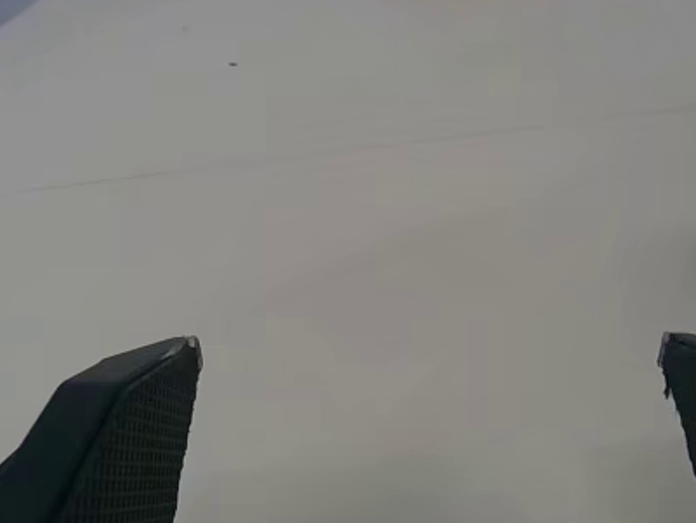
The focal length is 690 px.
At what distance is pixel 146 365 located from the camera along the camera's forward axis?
0.084 meters

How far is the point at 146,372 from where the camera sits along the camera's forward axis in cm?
8.3

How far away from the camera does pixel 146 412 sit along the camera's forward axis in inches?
3.18

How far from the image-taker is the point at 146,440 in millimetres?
80

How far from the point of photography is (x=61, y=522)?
6.1 cm

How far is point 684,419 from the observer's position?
9.4 centimetres

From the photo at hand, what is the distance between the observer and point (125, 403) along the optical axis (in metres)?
0.075

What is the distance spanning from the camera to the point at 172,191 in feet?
0.911
